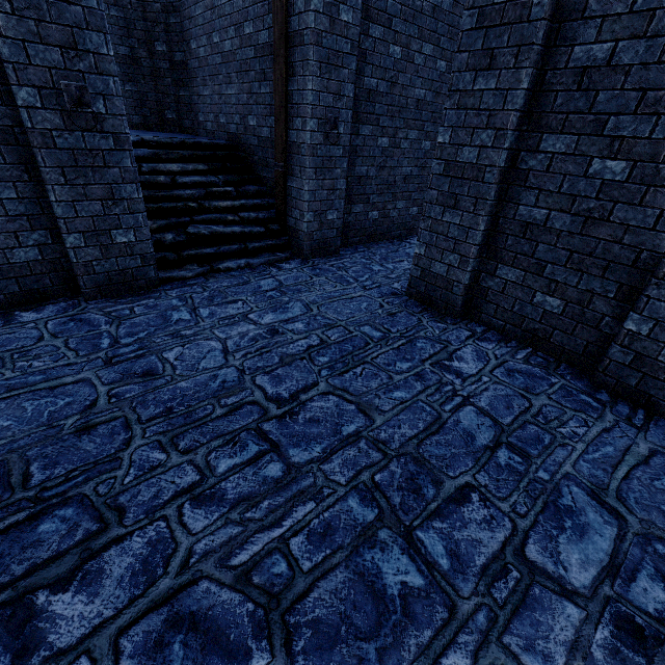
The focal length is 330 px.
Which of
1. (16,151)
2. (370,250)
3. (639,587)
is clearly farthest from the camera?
(370,250)

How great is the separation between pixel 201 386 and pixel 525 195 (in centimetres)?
429

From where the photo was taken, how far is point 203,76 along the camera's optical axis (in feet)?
26.9

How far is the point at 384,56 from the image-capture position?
6219mm

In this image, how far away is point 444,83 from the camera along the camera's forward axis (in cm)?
745

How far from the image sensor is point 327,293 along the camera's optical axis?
545 cm

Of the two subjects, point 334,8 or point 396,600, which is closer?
point 396,600

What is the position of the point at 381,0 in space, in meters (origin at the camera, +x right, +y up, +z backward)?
(0.85, 5.70, -5.71)

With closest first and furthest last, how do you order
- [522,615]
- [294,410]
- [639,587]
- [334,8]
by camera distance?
[522,615] → [639,587] → [294,410] → [334,8]

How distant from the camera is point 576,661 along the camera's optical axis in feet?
5.72

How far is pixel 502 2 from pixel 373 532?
5.19 meters

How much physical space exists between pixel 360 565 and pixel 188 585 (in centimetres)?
100

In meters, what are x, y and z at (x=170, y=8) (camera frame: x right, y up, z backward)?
(-4.02, 8.05, -8.27)

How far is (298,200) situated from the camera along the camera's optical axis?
6309 mm

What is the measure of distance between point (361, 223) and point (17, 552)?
7356 mm

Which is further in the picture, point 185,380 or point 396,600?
point 185,380

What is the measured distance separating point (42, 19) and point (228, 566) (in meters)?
5.21

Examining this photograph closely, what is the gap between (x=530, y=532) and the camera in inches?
90.9

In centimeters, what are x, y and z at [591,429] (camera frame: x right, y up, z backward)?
(251, -94, -322)

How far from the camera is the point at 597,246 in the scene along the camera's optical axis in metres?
3.61

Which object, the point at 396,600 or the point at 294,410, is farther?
the point at 294,410

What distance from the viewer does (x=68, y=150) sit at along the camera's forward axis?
151 inches

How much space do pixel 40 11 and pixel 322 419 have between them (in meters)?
4.84
